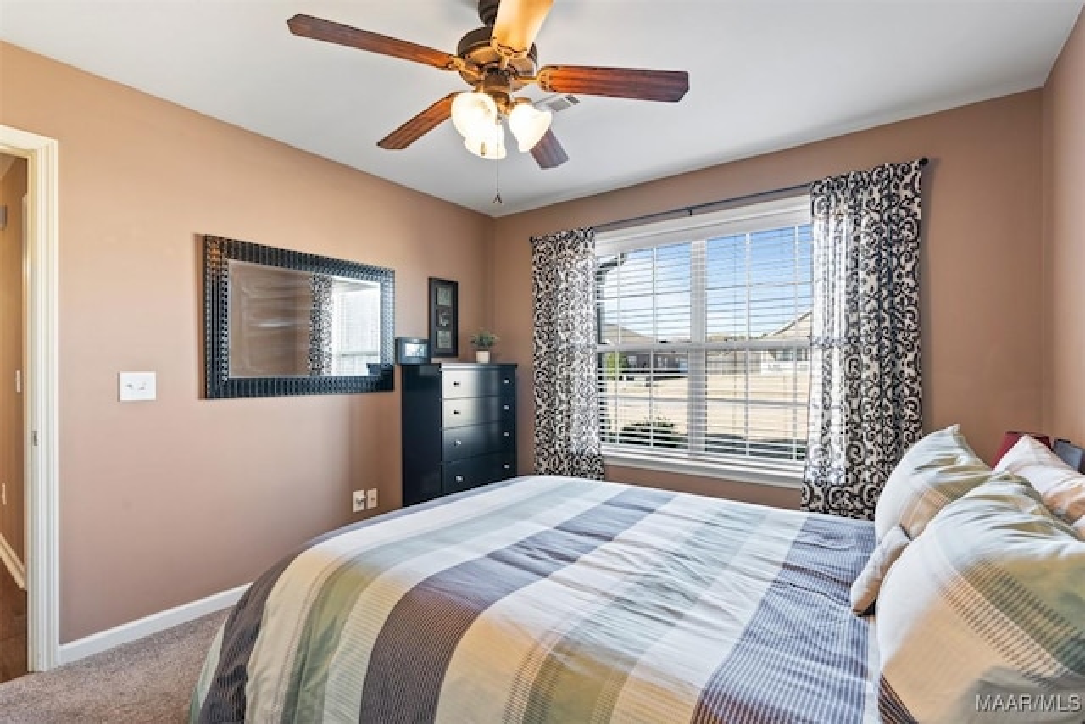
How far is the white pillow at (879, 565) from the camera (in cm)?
120.8
